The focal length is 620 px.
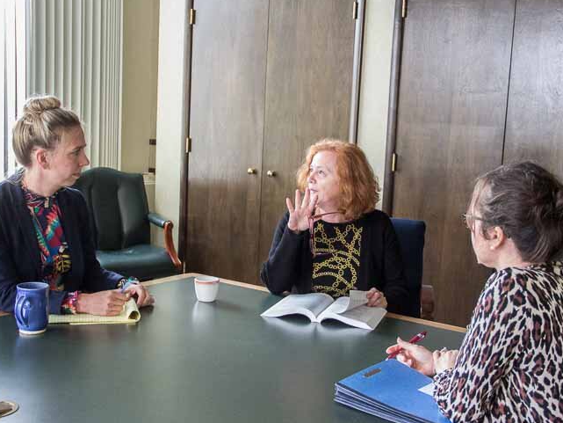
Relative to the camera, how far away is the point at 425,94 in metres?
3.28

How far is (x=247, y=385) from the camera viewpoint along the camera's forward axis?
4.03 feet

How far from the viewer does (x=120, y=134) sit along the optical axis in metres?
4.56

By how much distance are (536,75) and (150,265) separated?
2.33 meters

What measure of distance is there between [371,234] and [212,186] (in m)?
2.14

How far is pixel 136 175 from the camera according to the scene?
4056 mm

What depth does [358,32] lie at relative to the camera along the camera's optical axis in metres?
3.46

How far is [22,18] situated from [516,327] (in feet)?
11.7

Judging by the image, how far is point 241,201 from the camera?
13.2ft

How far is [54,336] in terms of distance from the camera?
1447 mm

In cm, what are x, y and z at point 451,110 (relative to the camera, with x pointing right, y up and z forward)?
(88, 52, 321)

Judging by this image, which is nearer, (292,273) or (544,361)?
(544,361)

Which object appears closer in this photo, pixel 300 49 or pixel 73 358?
pixel 73 358

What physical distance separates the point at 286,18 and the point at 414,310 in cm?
217

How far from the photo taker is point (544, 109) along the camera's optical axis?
297 cm

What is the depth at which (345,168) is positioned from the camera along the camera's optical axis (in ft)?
7.35

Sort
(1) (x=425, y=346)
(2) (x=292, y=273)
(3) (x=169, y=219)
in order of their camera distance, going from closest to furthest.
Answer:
(1) (x=425, y=346) → (2) (x=292, y=273) → (3) (x=169, y=219)

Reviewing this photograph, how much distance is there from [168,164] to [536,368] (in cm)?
356

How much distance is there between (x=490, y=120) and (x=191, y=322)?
2096 millimetres

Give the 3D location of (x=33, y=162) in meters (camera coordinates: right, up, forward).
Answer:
(-0.75, 0.15, 1.90)

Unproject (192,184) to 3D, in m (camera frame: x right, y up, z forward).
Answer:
(-0.60, 0.18, 4.22)

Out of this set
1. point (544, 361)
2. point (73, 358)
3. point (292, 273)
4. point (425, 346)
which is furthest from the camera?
point (292, 273)

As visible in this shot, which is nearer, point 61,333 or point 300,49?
point 61,333
